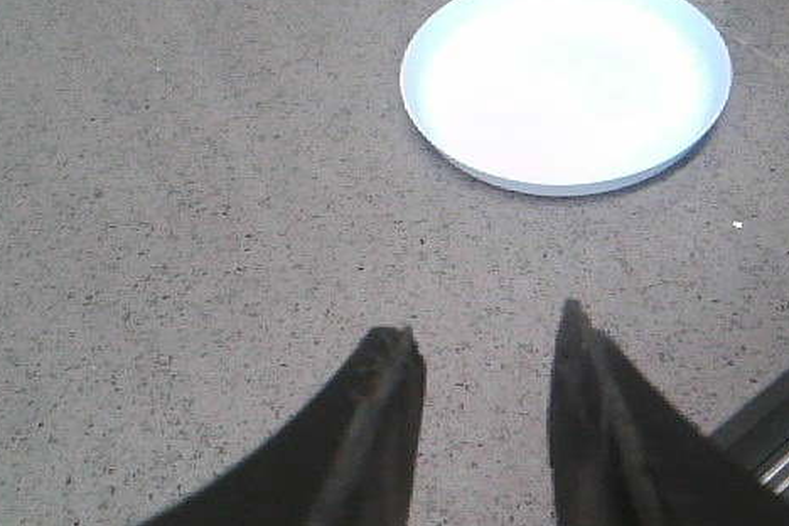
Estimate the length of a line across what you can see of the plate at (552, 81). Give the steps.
Real size ≈ 17.9 cm
Edge pixels: (402, 82), (729, 82)
Size in the image = 729 − 402 = 327 px
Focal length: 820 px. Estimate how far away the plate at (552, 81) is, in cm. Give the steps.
Distance = focal length × real size ÷ size in the image = 820 × 17.9 ÷ 327 = 44.9 cm
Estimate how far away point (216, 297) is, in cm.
39.6
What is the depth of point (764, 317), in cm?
36.8
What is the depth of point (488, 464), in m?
0.332
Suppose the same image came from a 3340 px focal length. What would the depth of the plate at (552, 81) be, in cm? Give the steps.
Distance = focal length × real size ÷ size in the image = 3340 × 17.9 ÷ 327 = 182.8 cm
